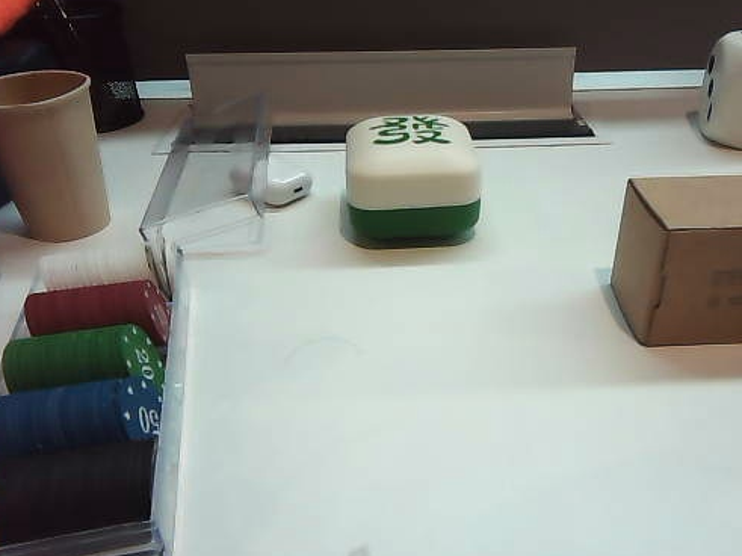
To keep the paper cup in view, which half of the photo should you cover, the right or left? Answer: right
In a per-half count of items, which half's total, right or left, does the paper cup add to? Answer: left
